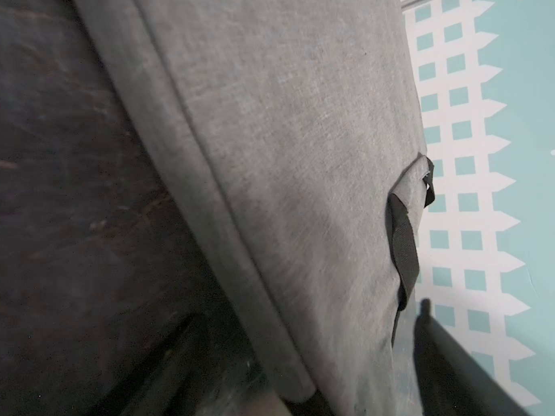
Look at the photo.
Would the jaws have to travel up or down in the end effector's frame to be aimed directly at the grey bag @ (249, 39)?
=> up
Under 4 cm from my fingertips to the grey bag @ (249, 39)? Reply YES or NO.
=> NO
